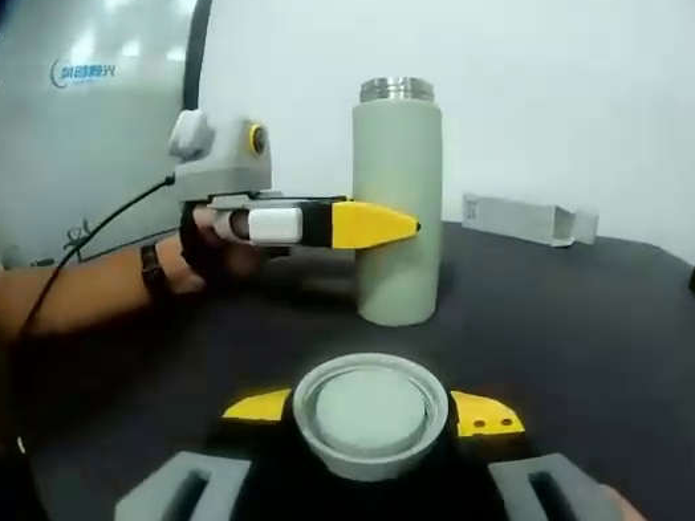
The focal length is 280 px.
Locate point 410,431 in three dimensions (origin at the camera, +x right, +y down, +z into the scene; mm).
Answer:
(20, 56, 78)

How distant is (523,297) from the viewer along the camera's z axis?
206 mm

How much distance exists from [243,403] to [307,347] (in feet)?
0.243

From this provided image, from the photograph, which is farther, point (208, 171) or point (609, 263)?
point (609, 263)

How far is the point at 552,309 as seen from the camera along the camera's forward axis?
0.594ft

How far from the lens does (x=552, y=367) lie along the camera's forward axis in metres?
0.120

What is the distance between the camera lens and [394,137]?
0.148m

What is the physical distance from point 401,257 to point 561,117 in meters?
0.548

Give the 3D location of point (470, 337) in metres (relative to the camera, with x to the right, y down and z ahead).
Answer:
(0.078, 0.050, 0.163)

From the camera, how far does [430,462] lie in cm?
7.8

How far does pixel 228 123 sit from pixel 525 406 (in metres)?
0.247

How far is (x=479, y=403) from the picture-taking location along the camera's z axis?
3.34 inches

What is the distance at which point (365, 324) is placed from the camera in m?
0.190

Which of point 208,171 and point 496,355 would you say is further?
point 208,171

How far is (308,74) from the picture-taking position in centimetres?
59.7

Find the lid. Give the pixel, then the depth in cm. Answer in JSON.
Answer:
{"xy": [366, 412], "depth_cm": 8.8}

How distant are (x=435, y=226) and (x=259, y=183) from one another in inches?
5.52

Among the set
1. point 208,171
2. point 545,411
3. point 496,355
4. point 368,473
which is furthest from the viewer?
point 208,171
